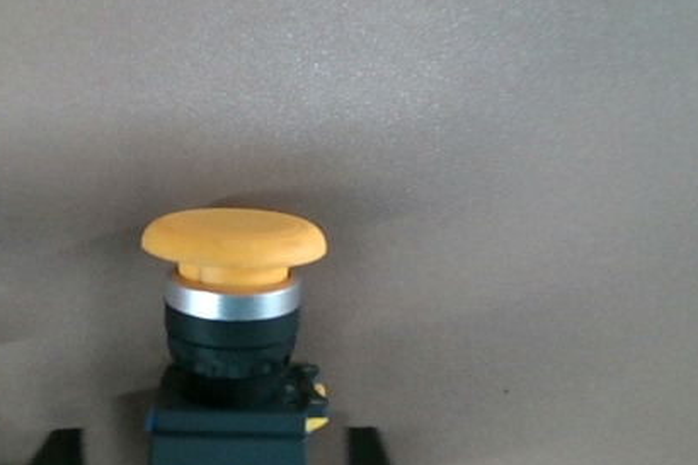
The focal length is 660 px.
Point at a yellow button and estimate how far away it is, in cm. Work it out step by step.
Pixel: (244, 247)
Edges: (142, 240), (320, 256)
Span in pixels = √((320 - 142)² + (256 - 240)²) = 179 px
Real span ≈ 4.0 cm
Distance from the camera = focal length · real span / span in pixels = 660 · 4.0 / 179 = 14.7 cm
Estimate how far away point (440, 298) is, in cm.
16.5
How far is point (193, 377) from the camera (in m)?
0.148
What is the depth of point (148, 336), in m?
0.165
